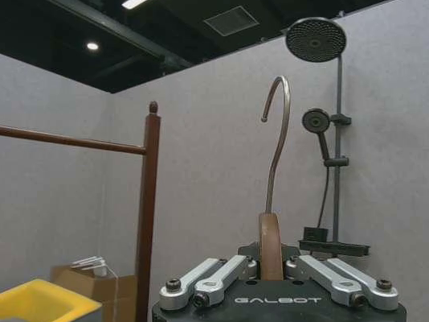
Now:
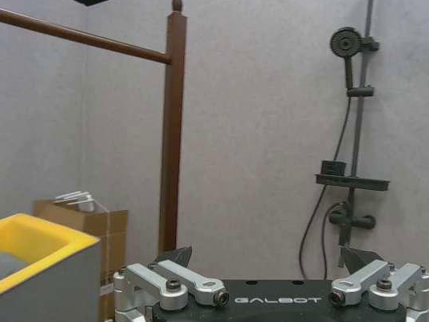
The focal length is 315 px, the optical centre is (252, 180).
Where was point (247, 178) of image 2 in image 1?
[241, 243]
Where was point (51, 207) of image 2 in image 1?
[67, 272]
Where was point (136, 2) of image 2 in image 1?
[150, 89]
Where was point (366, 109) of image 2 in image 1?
[343, 178]
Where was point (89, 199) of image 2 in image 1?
[103, 264]
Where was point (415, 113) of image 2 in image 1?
[388, 179]
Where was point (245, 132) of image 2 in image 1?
[239, 200]
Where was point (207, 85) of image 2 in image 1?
[207, 158]
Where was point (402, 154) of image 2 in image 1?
[380, 219]
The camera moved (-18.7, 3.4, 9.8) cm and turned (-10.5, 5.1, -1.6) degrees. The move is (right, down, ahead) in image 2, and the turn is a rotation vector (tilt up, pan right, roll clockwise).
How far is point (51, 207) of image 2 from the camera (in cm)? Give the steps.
Match in image 1: (67, 272)
Lens distortion: small
Corrected for the turn = (67, 272) rotated by (10.5, -5.1, 1.6) degrees = (33, 210)
Disparity in x = 33 - 51 = -18 px
Pixels from centre = 33 - 252 = -219 px
Depth = (focal length * move right - pixels from centre * move ahead) / disparity = (315 * (-18.7) - (-219) * 9.8) / (-18) = (-5890.5 - (-2146.2)) / (-18) = -3744.3 / (-18) = 208.0 cm
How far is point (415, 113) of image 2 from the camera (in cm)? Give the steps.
Match in image 1: (388, 179)
Lens distortion: small
Corrected for the turn = (388, 179) rotated by (10.5, -5.1, 1.6) degrees = (358, 125)
Disparity in x = 358 - 415 = -57 px
Pixels from centre = 358 - 252 = 106 px
Depth = (focal length * move right - pixels from centre * move ahead) / disparity = (315 * (-18.7) - 106 * 9.8) / (-57) = (-5890.5 - 1038.8) / (-57) = -6929.3 / (-57) = 121.6 cm
